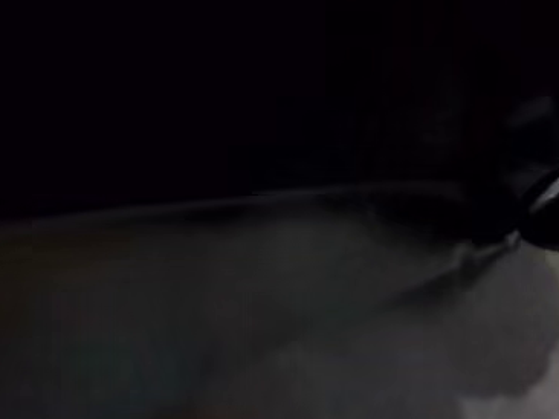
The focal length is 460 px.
<question>How long would a straight line from point (138, 269) to point (278, 331) be, in inches?</question>
<answer>About 1.0 inches</answer>
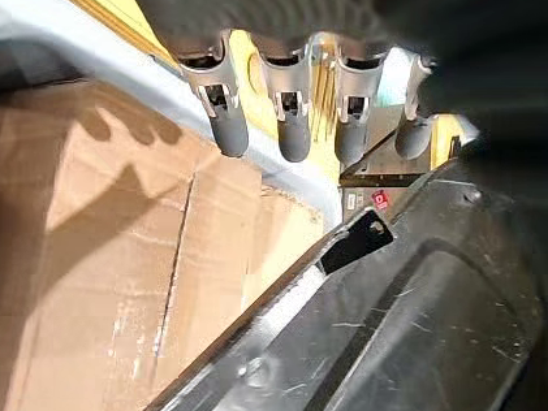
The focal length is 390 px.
<question>How long would a straight line from point (37, 0) to point (68, 21) be, in inches?</question>
<answer>About 0.6 inches</answer>
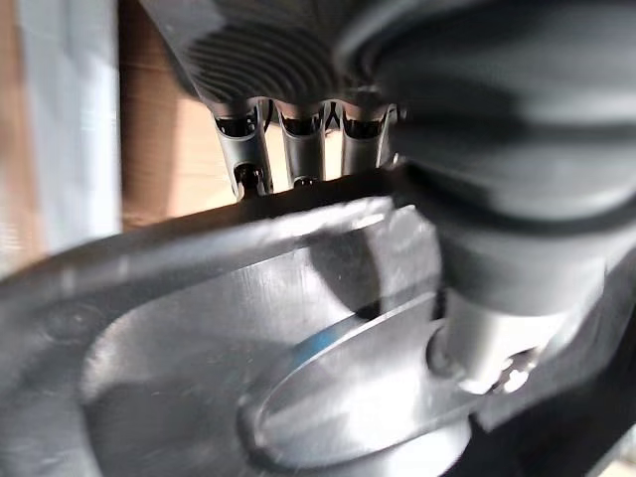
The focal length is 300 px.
<question>How long would a straight line from point (423, 272) to point (321, 25) be, in inches?</question>
<answer>About 2.7 inches</answer>
